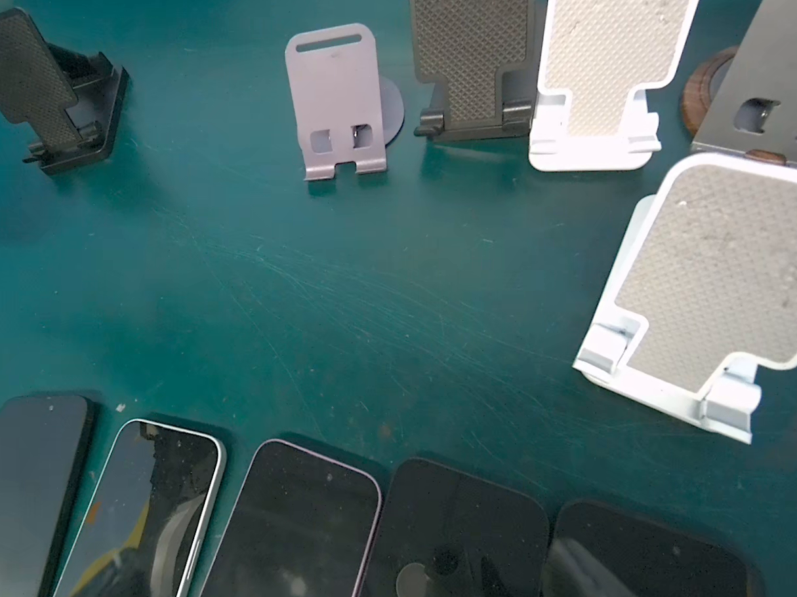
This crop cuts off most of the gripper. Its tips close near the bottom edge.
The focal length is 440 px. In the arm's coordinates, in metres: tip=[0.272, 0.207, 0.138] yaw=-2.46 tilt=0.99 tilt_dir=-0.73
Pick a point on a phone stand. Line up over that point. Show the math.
Phone stand: pixel (38, 87)
Going straight down, the gripper lands at: (398, 575)
Offset right in the picture ≈ -0.254 m
Offset up in the picture ≈ 0.319 m
Picture right, in the arm's axes = (cos(yaw), sin(yaw)) = (cos(-2.46), sin(-2.46)) = (-0.777, -0.630)
Picture up, in the arm's axes = (-sin(yaw), cos(yaw)) = (0.630, -0.777)
Move = offset right · picture right + offset up · picture up = -0.254 · (-0.777, -0.630) + 0.319 · (0.630, -0.777) = (0.398, -0.088) m
New position = tip + move = (0.272, 0.207) + (0.398, -0.088) = (0.670, 0.119) m
Length of the move = √(0.398² + (-0.088)²) = 0.408 m
Lined up before moving (within 0.02 m)? 0.408 ≥ 0.02, so no
